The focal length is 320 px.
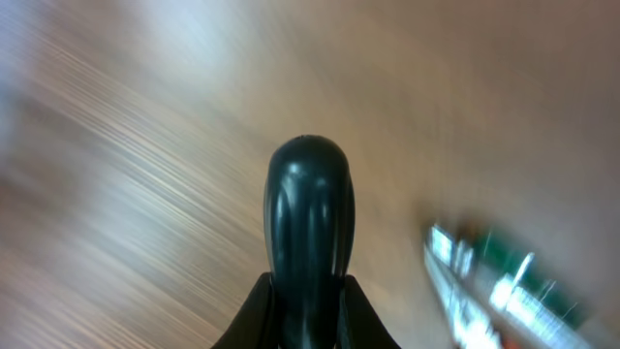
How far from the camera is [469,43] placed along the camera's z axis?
160mm

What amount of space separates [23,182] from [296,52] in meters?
0.21

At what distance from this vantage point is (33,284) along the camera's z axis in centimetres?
23.8

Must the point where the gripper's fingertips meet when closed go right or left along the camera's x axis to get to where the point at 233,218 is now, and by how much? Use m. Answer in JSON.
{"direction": "left", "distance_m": 0.046}

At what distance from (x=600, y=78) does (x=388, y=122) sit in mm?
103

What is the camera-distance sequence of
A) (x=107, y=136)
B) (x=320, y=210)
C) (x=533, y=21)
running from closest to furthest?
(x=320, y=210) < (x=533, y=21) < (x=107, y=136)

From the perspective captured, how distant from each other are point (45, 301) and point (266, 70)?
0.807 feet

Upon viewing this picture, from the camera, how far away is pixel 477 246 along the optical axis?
0.588 ft

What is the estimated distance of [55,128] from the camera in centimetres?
20.8

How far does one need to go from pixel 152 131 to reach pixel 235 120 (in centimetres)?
5.6

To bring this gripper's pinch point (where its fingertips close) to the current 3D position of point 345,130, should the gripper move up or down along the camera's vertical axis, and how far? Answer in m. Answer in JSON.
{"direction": "up", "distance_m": 0.059}

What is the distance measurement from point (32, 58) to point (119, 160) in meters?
0.09

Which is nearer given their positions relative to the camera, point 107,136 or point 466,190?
point 466,190

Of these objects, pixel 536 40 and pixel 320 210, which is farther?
pixel 536 40

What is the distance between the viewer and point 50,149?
8.32 inches

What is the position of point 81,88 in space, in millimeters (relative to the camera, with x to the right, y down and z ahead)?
(-144, -54, 199)

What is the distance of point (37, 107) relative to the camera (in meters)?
0.21

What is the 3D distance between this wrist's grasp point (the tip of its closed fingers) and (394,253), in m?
0.11

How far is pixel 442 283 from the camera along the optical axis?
0.19 m

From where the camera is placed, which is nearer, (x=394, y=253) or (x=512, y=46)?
(x=512, y=46)

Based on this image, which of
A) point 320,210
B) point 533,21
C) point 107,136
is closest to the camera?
point 320,210

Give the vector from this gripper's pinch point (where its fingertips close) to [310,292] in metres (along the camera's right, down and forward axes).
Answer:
(0.001, -0.006, -0.020)

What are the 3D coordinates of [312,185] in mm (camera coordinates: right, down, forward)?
(1, 3, 64)

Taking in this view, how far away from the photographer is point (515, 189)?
0.558 feet

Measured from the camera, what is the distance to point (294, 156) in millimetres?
66

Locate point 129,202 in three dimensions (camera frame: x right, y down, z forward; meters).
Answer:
(-0.120, 0.019, 0.210)

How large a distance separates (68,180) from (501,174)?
0.898 feet
